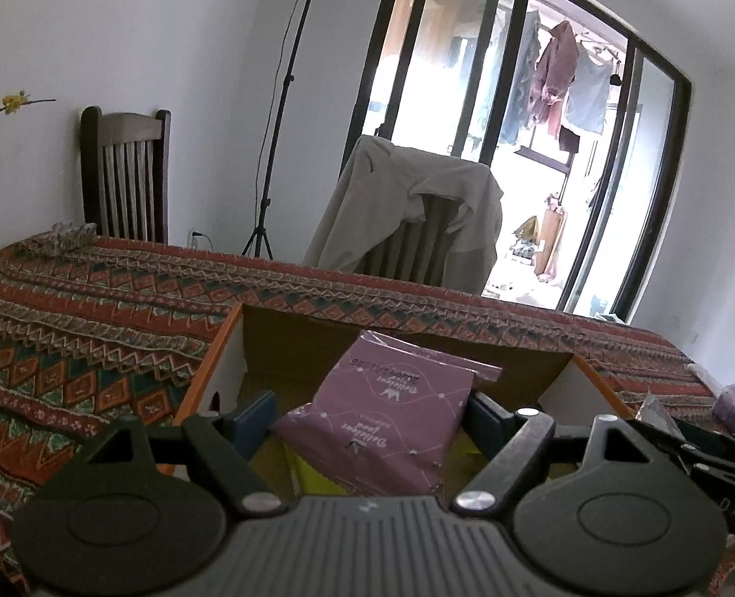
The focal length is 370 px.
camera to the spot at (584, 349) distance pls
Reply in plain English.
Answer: The spot at (584, 349) lies at roughly 51.5 cm from the camera.
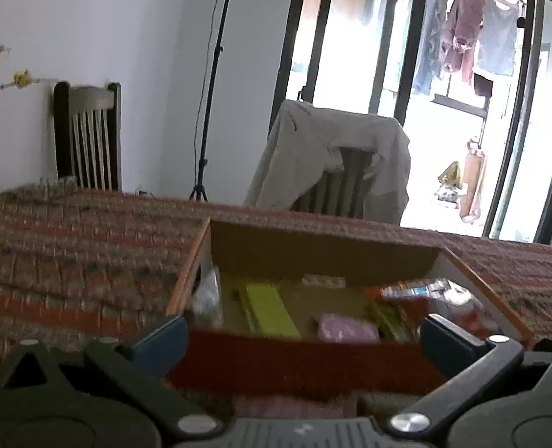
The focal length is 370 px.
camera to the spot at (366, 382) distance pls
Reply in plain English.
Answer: The spot at (366, 382) lies at roughly 26.9 cm from the camera.
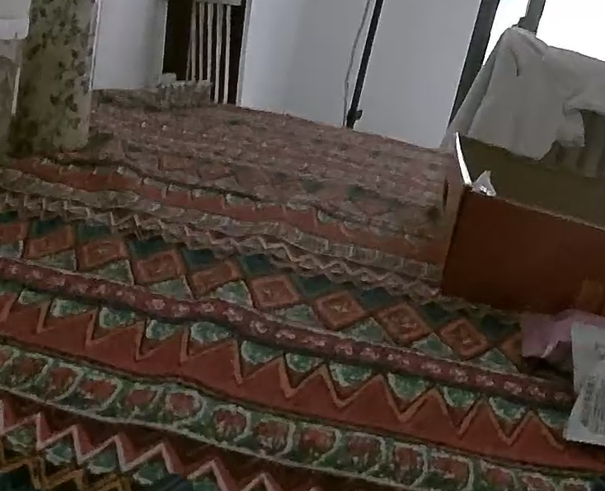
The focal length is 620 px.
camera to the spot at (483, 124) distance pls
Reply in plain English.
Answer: The spot at (483, 124) lies at roughly 134.5 cm from the camera.
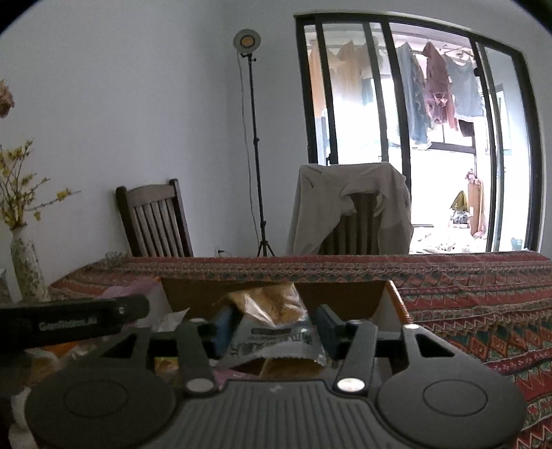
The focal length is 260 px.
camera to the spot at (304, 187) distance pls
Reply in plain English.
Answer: The spot at (304, 187) lies at roughly 111.0 cm from the camera.
